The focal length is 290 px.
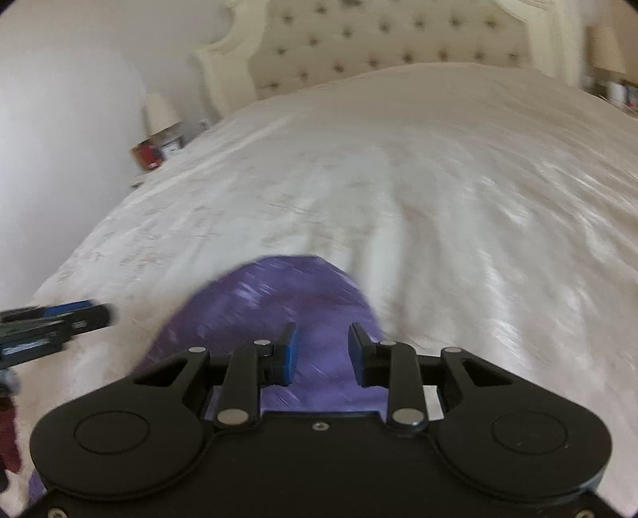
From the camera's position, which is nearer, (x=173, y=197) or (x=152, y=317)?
(x=152, y=317)

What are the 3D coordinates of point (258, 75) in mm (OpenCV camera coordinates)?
(-267, -788, 1046)

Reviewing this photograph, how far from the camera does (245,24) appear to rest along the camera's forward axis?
887 millimetres

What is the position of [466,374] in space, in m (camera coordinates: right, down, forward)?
(0.041, 0.032, 0.070)

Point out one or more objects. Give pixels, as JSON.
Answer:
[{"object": "purple garment", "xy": [279, 295]}]

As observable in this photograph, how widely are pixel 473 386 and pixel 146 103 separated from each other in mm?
1704

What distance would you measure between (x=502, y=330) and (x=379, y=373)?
161 millimetres

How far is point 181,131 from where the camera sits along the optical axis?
4.278ft

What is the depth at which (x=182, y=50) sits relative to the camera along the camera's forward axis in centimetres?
102.6

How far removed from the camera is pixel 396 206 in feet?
1.186

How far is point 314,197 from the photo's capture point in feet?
1.440

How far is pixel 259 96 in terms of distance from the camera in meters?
1.126

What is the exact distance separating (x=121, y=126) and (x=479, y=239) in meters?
1.595

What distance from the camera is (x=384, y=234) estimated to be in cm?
32.9

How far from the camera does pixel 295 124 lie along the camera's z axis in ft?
2.439

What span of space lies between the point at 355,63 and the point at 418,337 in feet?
3.416

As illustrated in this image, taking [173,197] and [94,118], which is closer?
[173,197]
